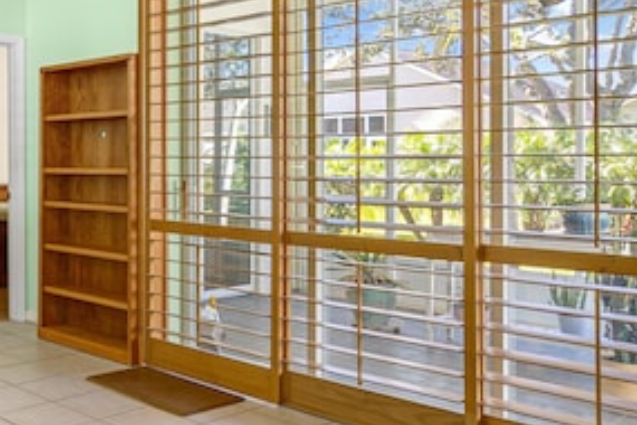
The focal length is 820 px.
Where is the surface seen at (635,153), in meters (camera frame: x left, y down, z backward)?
(-1.11, -0.21, -3.18)

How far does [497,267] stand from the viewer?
3.57 m

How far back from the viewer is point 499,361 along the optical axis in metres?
3.63

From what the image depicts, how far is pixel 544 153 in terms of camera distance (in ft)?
11.0

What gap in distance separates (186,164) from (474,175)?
79.4 inches

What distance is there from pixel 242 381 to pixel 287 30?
1863mm

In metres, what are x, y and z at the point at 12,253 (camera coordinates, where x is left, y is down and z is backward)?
(2.41, 0.32, -6.20)

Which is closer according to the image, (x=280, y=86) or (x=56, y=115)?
(x=280, y=86)

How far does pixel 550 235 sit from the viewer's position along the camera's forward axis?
341 cm

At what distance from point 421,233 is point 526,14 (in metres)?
0.99

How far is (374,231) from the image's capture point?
4.00m

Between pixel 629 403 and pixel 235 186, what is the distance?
2.38m

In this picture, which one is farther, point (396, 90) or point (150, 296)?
point (150, 296)

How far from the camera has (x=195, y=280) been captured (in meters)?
4.76

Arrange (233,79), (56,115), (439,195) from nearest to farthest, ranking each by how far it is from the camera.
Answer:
(439,195) < (233,79) < (56,115)

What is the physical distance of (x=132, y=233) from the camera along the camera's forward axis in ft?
16.4

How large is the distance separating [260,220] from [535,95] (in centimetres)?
161

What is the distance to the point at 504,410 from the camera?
11.6ft

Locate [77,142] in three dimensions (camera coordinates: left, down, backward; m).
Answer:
(1.70, -0.50, -5.62)

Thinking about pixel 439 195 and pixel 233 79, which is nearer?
pixel 439 195

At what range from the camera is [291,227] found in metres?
4.27

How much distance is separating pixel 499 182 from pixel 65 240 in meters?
3.28

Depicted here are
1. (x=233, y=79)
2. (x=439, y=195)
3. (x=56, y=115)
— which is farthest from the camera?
(x=56, y=115)
